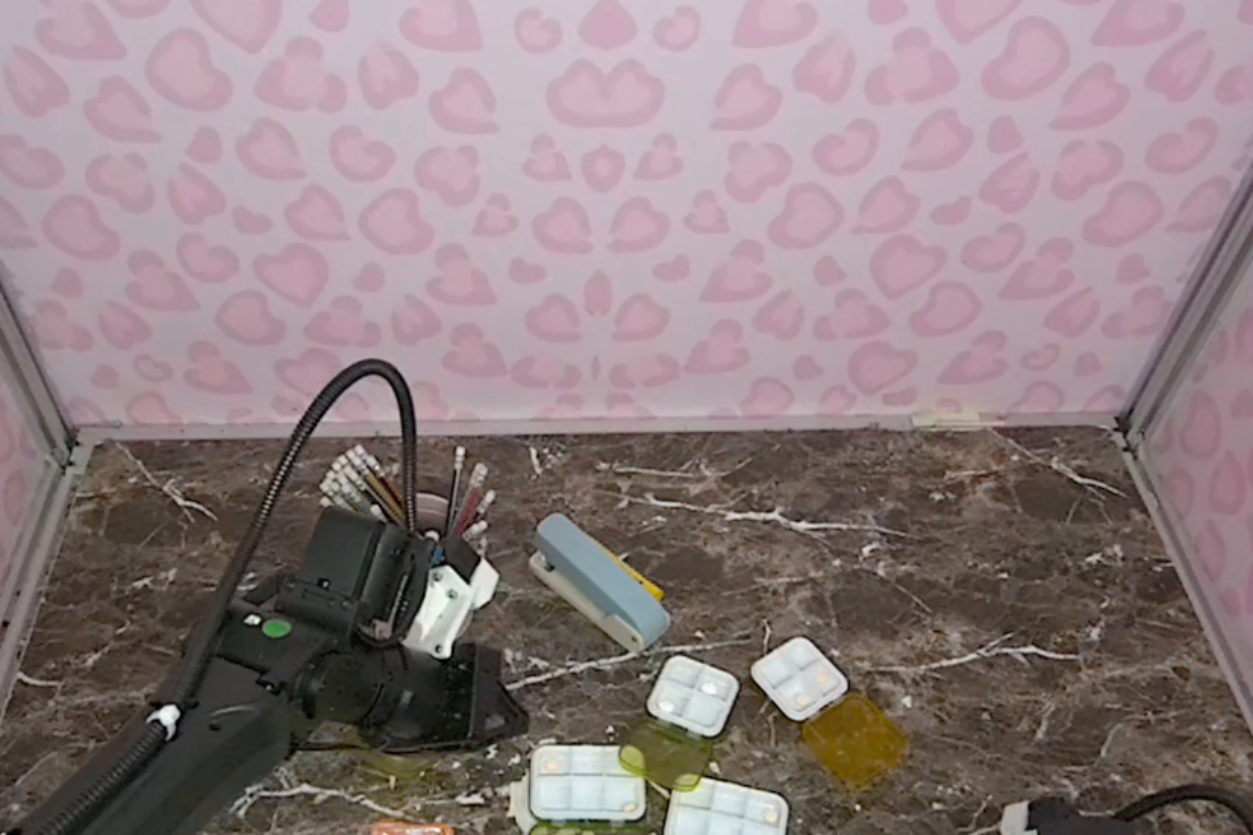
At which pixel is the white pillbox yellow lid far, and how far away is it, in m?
(859, 743), 0.992 m
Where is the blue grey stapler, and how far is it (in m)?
(578, 566), 1.052 m
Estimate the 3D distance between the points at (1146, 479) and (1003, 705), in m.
0.398
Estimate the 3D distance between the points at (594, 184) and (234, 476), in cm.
48.1
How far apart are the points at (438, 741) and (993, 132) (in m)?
0.739
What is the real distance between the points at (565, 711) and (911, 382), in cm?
54.6
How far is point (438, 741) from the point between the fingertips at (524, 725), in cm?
10.6
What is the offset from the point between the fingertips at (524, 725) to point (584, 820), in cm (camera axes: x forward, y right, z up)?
11.2, 4.7, -9.9
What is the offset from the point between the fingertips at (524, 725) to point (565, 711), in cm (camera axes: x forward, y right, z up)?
19.4, 3.4, -2.2
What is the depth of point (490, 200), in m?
1.068
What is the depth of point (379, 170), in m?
1.039
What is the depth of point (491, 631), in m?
1.072
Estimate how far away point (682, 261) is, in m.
1.120
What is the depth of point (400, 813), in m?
0.952
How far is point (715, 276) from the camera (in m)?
1.135
